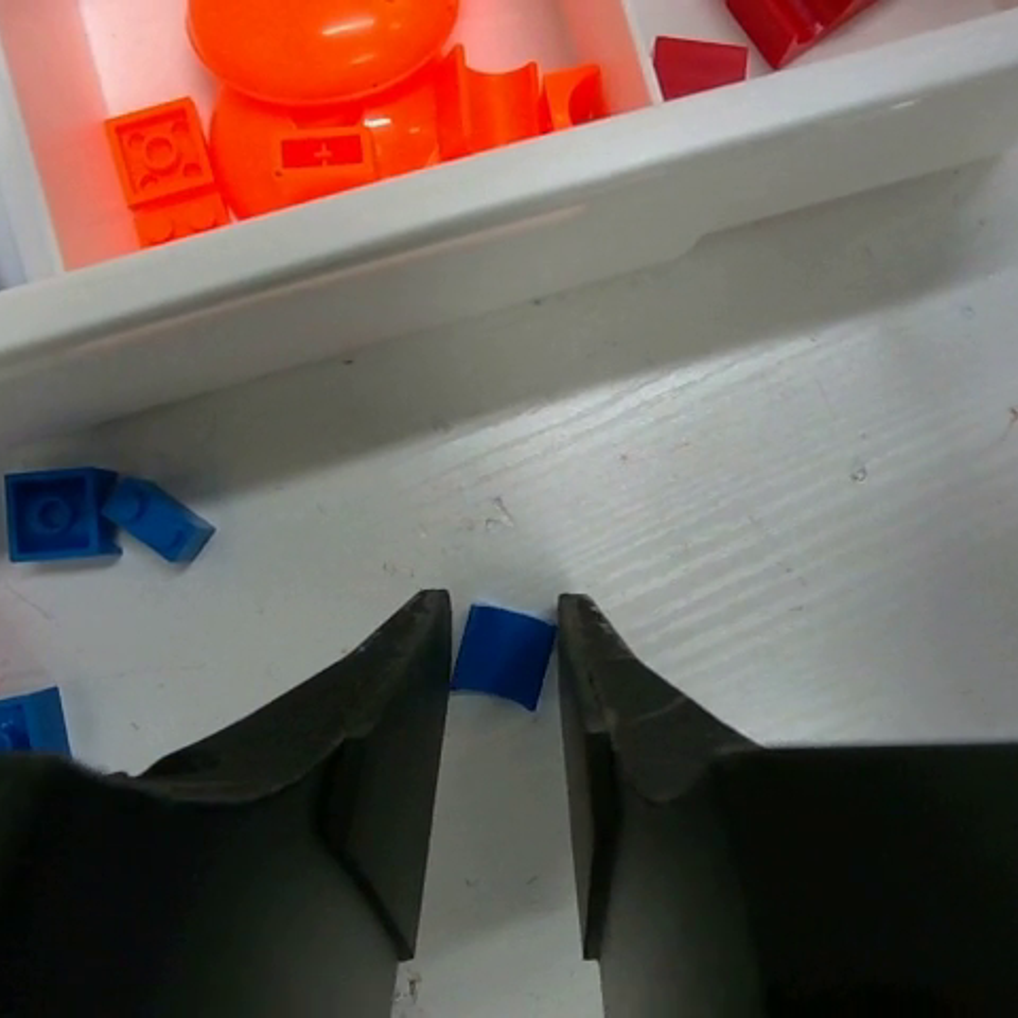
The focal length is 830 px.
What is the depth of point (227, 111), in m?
0.141
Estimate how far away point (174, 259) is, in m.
0.091
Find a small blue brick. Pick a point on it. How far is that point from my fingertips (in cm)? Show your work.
Where the fingertips would meet: at (515, 611), depth ≈ 14.9 cm
Small blue brick: at (141, 507), depth ≈ 14.3 cm
Ahead = object depth - fingertip depth = 14.3 - 14.9 = -0.6 cm
Right of the fingertips ≈ -6.5 cm
Down from the fingertips ≈ -1.9 cm
Total distance = sqrt(ahead^2 + right^2 + down^2) = sqrt((-0.6)^2 + (-6.5)^2 + (-1.9)^2) = 6.8 cm
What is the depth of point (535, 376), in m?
0.156
